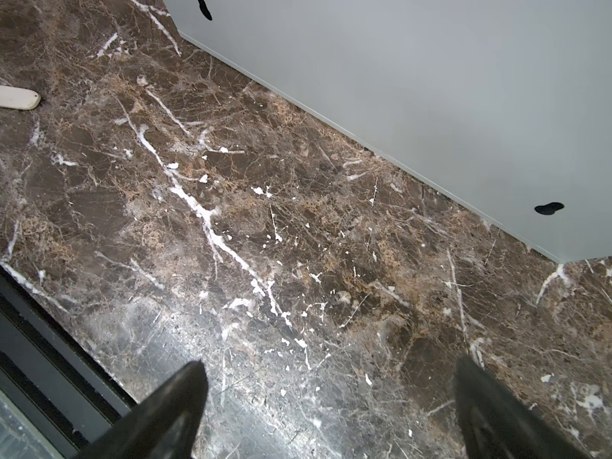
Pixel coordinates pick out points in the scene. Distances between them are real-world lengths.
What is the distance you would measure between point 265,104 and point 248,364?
276 millimetres

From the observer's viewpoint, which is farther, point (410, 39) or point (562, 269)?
point (562, 269)

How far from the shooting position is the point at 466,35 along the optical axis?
5.74 inches

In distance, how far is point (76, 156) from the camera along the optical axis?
0.316m

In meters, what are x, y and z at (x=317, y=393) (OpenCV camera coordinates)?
(0.012, 0.146, 0.247)

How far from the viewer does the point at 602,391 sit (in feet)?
0.759

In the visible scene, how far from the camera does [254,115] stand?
319 millimetres

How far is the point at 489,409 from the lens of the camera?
0.068 meters

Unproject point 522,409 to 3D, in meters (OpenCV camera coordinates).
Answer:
(0.057, 0.044, 0.063)

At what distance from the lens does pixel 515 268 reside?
0.262 metres

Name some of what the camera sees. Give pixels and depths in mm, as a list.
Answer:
- marble floor (240,238): 285 mm

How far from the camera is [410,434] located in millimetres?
234

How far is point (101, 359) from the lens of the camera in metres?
0.265

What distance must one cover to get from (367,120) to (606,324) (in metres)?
0.326

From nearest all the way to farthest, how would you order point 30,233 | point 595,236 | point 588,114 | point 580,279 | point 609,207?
1. point 588,114
2. point 609,207
3. point 595,236
4. point 580,279
5. point 30,233

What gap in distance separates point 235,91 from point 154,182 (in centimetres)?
14.0

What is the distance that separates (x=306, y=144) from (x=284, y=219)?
3.58 inches

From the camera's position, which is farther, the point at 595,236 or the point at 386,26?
the point at 595,236
